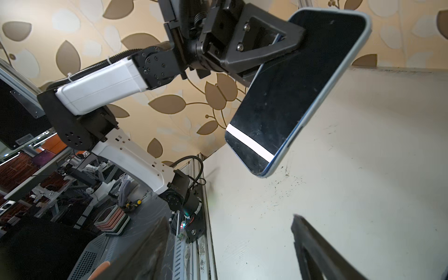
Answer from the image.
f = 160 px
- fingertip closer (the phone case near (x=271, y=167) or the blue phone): The phone case.
